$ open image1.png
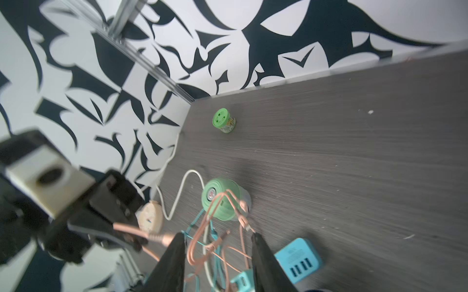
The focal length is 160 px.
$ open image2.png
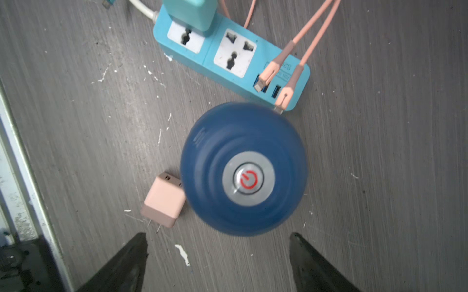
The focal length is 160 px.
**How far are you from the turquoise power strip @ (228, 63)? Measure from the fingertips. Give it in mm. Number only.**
144

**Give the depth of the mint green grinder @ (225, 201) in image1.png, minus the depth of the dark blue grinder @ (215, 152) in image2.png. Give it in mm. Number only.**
255

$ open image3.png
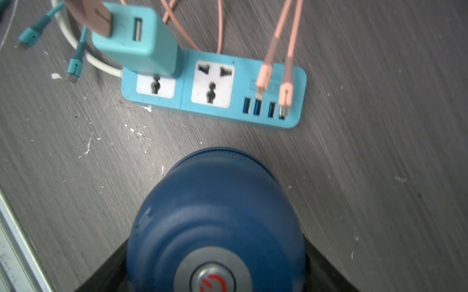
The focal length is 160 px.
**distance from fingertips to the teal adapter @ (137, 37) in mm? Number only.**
123

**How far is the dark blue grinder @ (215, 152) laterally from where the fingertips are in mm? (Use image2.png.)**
left: 6

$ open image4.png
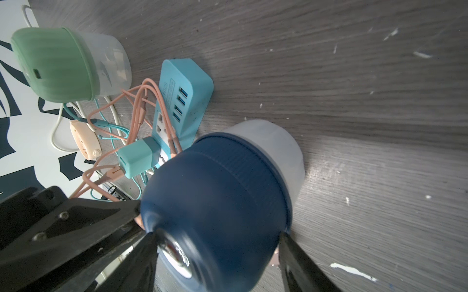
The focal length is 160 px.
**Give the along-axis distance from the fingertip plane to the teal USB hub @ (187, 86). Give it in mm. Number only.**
103

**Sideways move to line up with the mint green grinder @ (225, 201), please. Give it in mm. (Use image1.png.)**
left: 3

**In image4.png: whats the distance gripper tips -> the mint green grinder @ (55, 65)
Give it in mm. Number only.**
264

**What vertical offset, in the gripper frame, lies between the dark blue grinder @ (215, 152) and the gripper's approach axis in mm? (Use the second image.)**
up: 46

